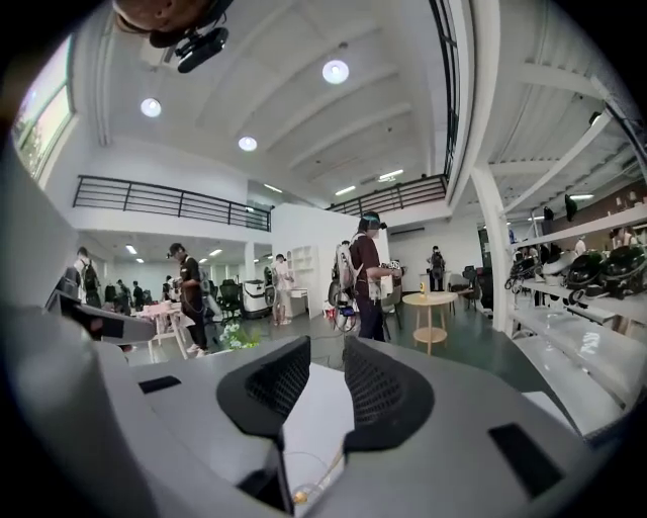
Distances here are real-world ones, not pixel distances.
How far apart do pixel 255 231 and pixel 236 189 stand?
1780 mm

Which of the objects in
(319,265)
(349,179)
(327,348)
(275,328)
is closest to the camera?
(327,348)

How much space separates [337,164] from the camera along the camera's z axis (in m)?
7.145

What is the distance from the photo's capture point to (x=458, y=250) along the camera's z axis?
471.9 centimetres

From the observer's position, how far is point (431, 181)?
4506mm

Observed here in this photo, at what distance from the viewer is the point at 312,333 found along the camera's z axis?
2.976 metres

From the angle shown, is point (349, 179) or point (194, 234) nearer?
point (194, 234)

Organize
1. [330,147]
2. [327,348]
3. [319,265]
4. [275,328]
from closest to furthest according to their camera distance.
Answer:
[327,348], [275,328], [319,265], [330,147]

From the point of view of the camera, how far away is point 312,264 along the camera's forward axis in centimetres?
458.0

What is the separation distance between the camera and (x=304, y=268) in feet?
15.605

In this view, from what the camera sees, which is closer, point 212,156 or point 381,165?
point 212,156

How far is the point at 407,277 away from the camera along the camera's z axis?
5.691 meters

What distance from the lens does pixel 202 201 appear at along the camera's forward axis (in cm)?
388.2

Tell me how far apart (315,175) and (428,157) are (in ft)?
19.045

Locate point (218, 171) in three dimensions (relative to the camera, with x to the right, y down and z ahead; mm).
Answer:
(-3947, -3218, 4379)

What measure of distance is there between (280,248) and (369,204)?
379.5 cm

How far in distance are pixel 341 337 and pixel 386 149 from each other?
808.1 centimetres

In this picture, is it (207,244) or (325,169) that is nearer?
(207,244)

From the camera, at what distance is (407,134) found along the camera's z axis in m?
5.143

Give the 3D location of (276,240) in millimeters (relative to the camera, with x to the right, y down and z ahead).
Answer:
(-1949, -758, 5600)

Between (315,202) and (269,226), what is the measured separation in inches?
145.15

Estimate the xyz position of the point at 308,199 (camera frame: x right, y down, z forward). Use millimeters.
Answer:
(-1083, -3449, 8328)

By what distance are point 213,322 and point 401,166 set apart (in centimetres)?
1083.6
